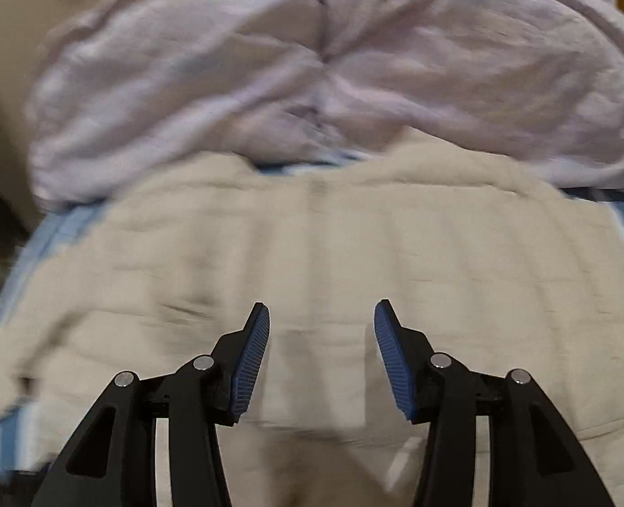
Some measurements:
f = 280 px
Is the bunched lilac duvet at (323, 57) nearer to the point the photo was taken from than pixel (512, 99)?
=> nope
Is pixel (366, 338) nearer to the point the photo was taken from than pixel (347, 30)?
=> yep
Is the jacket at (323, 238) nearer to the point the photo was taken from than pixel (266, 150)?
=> yep
